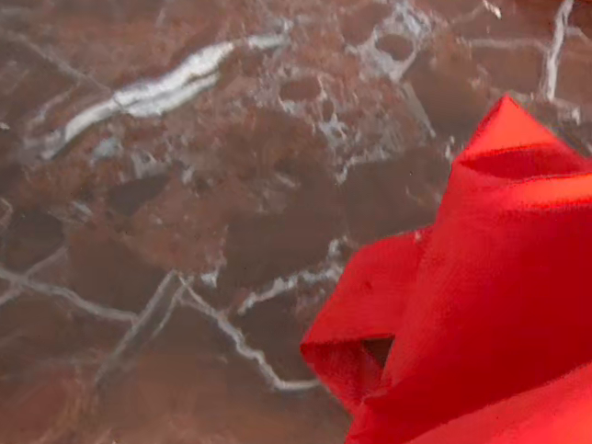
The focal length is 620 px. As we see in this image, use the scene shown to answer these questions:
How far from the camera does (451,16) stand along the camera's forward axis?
33.2 centimetres

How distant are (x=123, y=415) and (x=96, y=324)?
40mm

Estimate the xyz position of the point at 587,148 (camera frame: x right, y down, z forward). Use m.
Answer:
(0.151, -0.036, 0.300)

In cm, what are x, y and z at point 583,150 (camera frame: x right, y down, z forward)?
(14.8, -3.5, 30.0)

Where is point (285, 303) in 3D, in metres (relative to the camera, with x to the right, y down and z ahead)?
(-0.002, 0.035, 0.285)

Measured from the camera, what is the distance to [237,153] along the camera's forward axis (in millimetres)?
313

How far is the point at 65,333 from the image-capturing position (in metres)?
0.289

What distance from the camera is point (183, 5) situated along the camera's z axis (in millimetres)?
344

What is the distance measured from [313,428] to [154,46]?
0.629 feet

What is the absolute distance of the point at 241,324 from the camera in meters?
0.284

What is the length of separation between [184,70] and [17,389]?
15.5 centimetres

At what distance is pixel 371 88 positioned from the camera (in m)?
0.321

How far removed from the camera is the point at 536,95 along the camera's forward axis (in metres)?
0.313

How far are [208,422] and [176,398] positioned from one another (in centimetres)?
1.7

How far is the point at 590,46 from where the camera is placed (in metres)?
0.322

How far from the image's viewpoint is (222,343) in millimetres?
282
